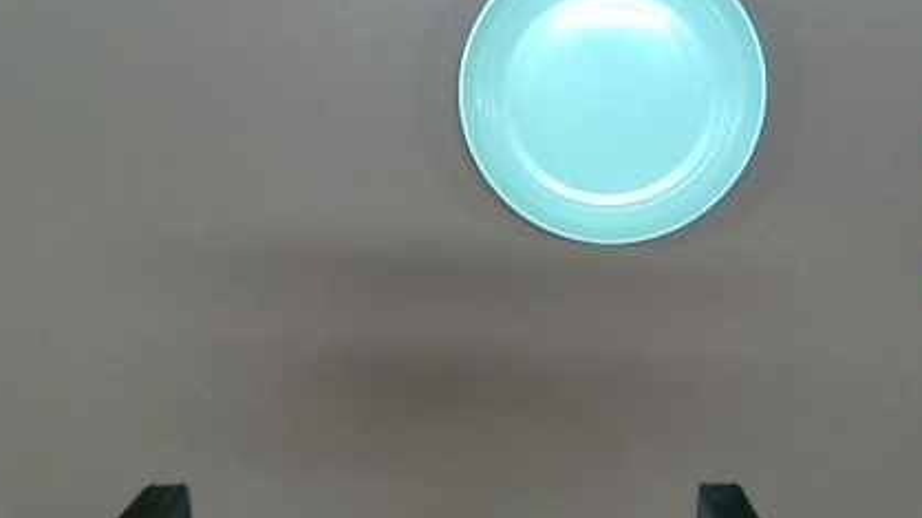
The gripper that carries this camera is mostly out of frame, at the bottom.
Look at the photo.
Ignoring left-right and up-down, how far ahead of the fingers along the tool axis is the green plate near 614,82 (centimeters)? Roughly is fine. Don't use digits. forty-one centimetres
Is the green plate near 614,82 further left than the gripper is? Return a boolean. false
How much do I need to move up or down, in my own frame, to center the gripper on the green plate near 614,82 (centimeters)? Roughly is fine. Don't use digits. up by nine centimetres
